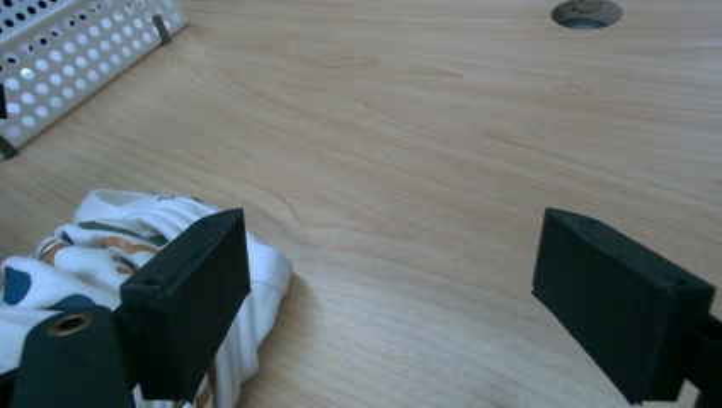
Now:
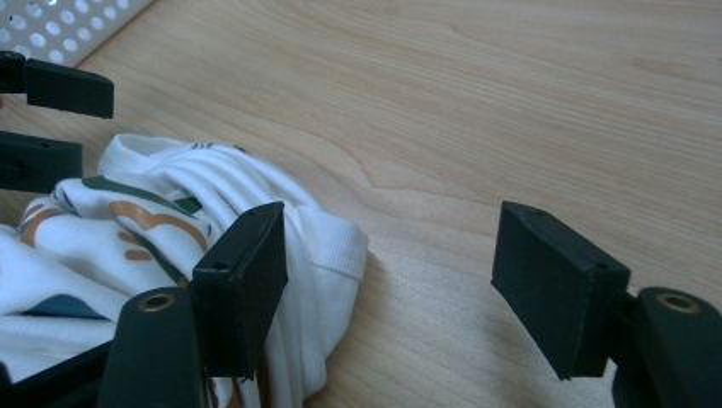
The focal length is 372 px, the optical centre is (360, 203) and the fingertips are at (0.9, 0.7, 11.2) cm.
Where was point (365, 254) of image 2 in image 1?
[289, 273]
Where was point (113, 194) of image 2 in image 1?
[104, 232]
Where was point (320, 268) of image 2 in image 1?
[253, 283]
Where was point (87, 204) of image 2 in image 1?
[84, 240]
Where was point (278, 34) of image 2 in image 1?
[229, 106]
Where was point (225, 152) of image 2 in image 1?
[185, 202]
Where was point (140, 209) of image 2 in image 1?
[124, 242]
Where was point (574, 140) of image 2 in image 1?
[443, 187]
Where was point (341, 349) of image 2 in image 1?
[267, 344]
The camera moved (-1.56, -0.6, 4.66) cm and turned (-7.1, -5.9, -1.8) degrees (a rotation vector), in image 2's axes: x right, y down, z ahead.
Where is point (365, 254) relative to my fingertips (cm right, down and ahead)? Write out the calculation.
Match in image 1: (289, 273)
Lens distortion: small
Corrected for the turn = (289, 273) rotated by (7.1, 5.9, 1.8) degrees = (327, 224)
Shift in x = 327 − 365 = -38 px
Pixels from centre = 327 − 360 = -33 px
Depth = (focal length × move right − pixels from centre × move ahead) ÷ shift = (372 × (-1.56) − (-33) × 4.66) ÷ (-38) = (-580.32 − (-153.78)) ÷ (-38) = -426.54 ÷ (-38) = 11.2 cm
Right of the camera = (x − centre x) × depth ÷ focal length = (365 − 360) × 11.2 ÷ 372 = 0.2 cm
Down from the camera = (y − centre y) × depth ÷ focal length = (254 − 203) × 11.2 ÷ 372 = 1.5 cm
Offset = (right, down, depth) − fingertips = (0.2, 1.5, 11.2) − (0.9, 0.7, 11.2) = (-0.7, 0.8, 0.0) cm
Between the fingers? yes
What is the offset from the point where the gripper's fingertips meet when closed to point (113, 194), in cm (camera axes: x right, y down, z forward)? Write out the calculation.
Match in image 1: (104, 232)
Lens distortion: small
Corrected for the turn = (104, 232) rotated by (7.1, 5.9, 1.8) degrees = (157, 178)
Shift in x = 157 − 113 = 44 px
Pixels from centre = 157 − 360 = -203 px
Depth = (focal length × move right − pixels from centre × move ahead) ÷ shift = (372 × (-1.56) − (-203) × 4.66) ÷ 44 = (-580.32 − (-945.98)) ÷ 44 = 365.66 ÷ 44 = 8.3 cm
Right of the camera = (x − centre x) × depth ÷ focal length = (113 − 360) × 8.3 ÷ 372 = -5.5 cm
Down from the camera = (y − centre y) × depth ÷ focal length = (194 − 203) × 8.3 ÷ 372 = -0.2 cm
Offset = (right, down, depth) − fingertips = (-5.5, -0.2, 8.3) − (0.9, 0.7, 11.2) = (-6.4, -0.9, -2.9) cm
Between the fingers? no
